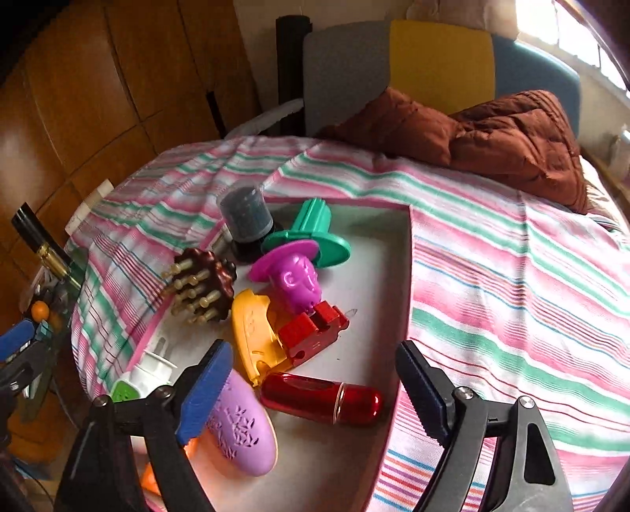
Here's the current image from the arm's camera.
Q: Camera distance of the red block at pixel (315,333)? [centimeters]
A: ~14.2 cm
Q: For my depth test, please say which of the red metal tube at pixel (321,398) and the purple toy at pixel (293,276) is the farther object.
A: the purple toy
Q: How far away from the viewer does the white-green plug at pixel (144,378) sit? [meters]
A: ~0.124 m
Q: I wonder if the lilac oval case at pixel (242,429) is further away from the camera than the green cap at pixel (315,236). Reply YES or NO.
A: NO
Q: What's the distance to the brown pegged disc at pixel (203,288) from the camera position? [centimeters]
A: ~16.4 cm
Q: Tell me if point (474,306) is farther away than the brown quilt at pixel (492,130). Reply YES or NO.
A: NO
